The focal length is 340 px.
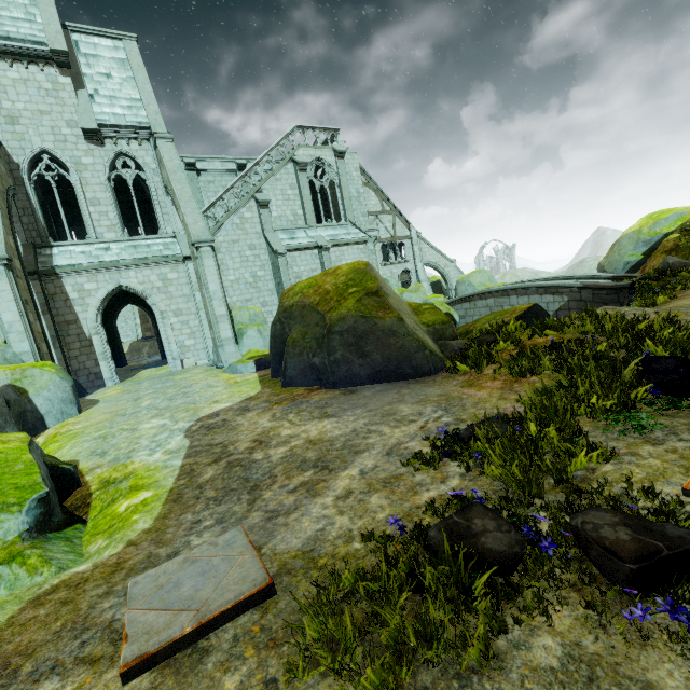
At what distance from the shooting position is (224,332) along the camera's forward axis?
621 inches

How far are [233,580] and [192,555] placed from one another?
71 centimetres

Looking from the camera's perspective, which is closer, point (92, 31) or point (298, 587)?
point (298, 587)

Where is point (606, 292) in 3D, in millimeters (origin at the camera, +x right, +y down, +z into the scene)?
(12812, -2562, 16906)

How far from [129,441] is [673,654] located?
884 centimetres

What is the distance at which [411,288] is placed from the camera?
27.2 meters

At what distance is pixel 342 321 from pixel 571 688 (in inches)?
313

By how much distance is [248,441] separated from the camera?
6.40m

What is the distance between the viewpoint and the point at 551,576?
7.52 feet

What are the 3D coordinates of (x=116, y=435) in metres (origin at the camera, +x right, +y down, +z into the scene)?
(-5.57, 2.20, 8.43)

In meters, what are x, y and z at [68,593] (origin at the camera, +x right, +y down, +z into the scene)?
(-2.55, 2.29, 3.18)

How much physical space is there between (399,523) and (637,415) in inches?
117

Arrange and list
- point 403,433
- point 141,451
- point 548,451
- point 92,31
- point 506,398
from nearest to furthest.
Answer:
1. point 548,451
2. point 403,433
3. point 506,398
4. point 141,451
5. point 92,31

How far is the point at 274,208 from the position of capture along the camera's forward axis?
22.5 meters

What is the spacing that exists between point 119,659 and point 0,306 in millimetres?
14544

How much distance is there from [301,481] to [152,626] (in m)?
2.32

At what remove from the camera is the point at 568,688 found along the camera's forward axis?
5.65ft

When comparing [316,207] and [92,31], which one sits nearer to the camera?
[92,31]

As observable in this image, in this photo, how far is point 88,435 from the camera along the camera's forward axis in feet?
29.3

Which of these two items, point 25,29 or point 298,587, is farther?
point 25,29

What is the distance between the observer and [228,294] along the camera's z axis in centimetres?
2120

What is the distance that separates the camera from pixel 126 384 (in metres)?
16.6

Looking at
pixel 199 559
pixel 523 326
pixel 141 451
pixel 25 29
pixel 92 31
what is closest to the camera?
pixel 199 559
